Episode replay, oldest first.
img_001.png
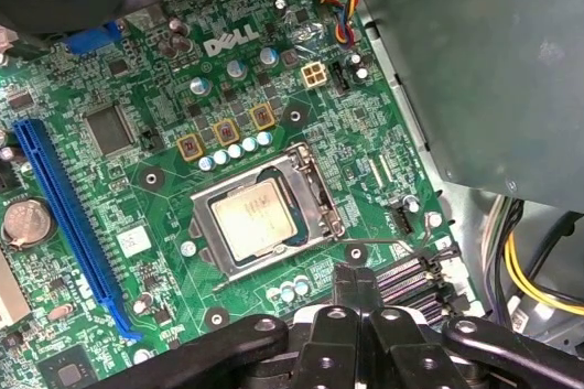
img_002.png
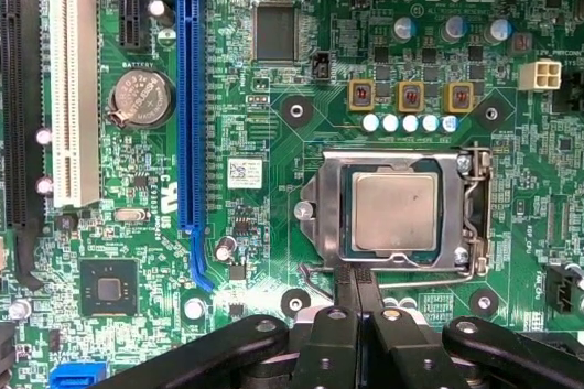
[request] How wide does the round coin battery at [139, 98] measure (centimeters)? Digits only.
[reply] 2.2
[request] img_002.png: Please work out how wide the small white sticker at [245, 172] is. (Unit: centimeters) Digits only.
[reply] 1.3
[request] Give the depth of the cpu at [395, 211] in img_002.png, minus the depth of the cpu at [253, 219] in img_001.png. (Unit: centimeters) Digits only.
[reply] -4.4
